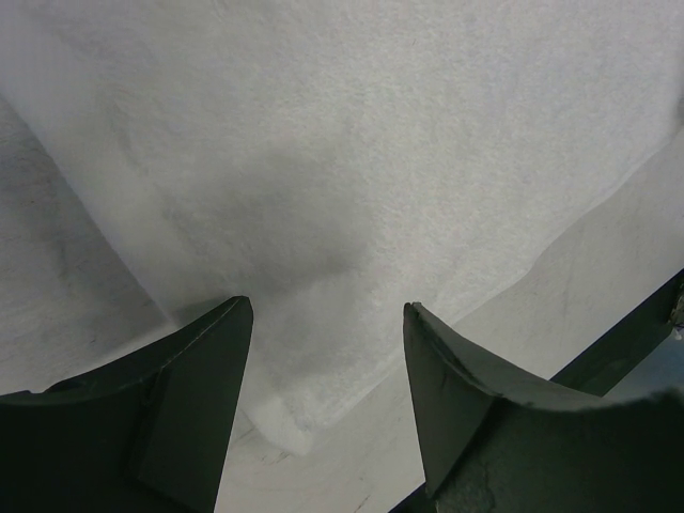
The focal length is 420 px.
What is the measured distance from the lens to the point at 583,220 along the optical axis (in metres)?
0.298

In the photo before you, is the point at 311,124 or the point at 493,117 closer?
the point at 311,124

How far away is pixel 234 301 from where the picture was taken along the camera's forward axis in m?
0.137

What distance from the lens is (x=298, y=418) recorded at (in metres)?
0.192

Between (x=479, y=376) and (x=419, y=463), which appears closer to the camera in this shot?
(x=479, y=376)

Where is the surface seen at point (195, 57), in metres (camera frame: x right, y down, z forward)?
(-0.041, -0.057, 0.117)

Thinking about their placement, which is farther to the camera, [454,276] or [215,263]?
[454,276]

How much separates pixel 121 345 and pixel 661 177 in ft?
1.331

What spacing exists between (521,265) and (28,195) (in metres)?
0.233

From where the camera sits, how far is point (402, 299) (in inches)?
8.05

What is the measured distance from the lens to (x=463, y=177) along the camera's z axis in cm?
20.0

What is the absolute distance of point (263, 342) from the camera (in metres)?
0.170

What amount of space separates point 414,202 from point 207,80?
10.0cm

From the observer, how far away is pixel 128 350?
0.148 metres

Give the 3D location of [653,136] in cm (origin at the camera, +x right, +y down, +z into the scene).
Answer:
(21.9, -8.7, 29.0)

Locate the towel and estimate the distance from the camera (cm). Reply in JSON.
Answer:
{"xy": [354, 160], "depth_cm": 15.9}

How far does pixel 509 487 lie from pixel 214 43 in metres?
0.126

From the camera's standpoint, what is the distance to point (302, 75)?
0.136 metres
